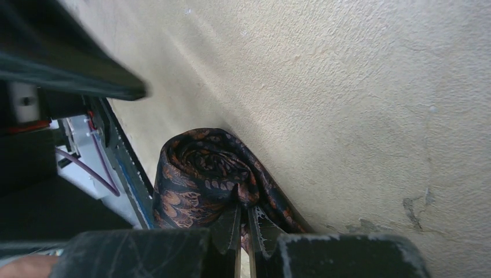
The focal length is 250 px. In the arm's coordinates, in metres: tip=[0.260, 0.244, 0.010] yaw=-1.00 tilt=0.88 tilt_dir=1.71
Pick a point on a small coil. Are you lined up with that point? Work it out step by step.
Small coil: pixel (200, 168)
Going straight down, the gripper lands at: (258, 197)
Gap right in the image ≈ -0.013 m
Gap up in the image ≈ 0.025 m
Image right, in the arm's axes = (cos(yaw), sin(yaw)) = (cos(-1.00), sin(-1.00)) = (0.540, -0.841)
Image up, in the arm's axes = (-sin(yaw), cos(yaw)) = (0.841, 0.540)
Move = gap right × image right + gap up × image up = -0.013 × (0.540, -0.841) + 0.025 × (0.841, 0.540) = (0.014, 0.024) m
Goal = tip + move = (0.260, 0.244) + (0.014, 0.024) = (0.274, 0.268) m
Distance to move = √(0.014² + 0.024²) = 0.028 m
Lined up (within 0.02 m)? 0.028 ≥ 0.02, so no
